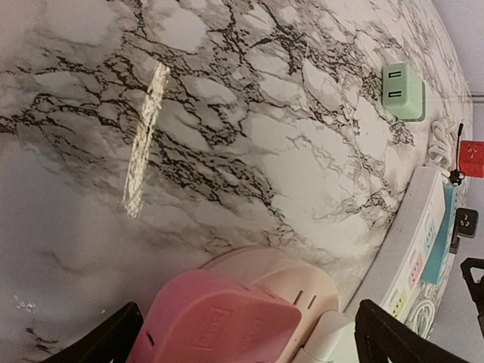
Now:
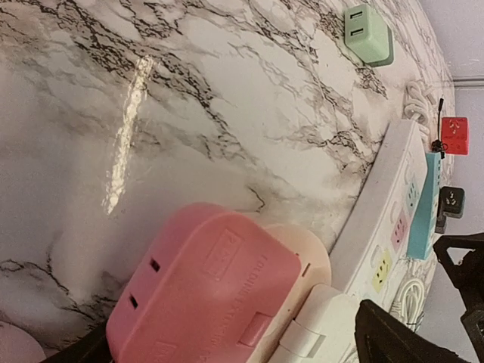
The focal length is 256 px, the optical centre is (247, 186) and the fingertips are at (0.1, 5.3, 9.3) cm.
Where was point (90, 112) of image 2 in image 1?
[169, 228]
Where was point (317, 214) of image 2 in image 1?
[348, 269]
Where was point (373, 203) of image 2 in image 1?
[396, 252]
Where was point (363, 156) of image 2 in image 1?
[389, 209]
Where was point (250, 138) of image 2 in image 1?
[302, 223]
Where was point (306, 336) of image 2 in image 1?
out of view
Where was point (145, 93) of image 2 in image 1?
[217, 203]
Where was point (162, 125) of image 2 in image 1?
[232, 229]
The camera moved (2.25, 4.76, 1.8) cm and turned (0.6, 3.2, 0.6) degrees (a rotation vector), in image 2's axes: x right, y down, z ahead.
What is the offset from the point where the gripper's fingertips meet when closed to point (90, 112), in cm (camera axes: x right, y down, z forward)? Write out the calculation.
Same point in image 1: (169, 228)
Lens distortion: too large to triangulate
Depth: about 8.3 cm
Right of the camera: about -6.1 cm
Down from the camera: about -2.9 cm
Offset = (right, down, depth) - fingertips = (-6.1, -2.9, 8.3) - (0.1, 5.3, 9.3) = (-6.2, -8.2, -1.0) cm
Between the fingers? no
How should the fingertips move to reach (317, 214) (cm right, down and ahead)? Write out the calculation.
Same point in image 1: (348, 269)
Lens distortion: too large to triangulate
Depth: about 17.1 cm
Right of the camera = (x - centre x) * depth / focal length = (317 - 247) * 17.1 / 256 = 4.7 cm
Down from the camera = (y - centre y) * depth / focal length = (214 - 186) * 17.1 / 256 = 1.9 cm
Offset = (right, down, depth) - fingertips = (4.7, 1.9, 17.1) - (0.1, 5.3, 9.3) = (4.6, -3.4, 7.8) cm
Between the fingers? no
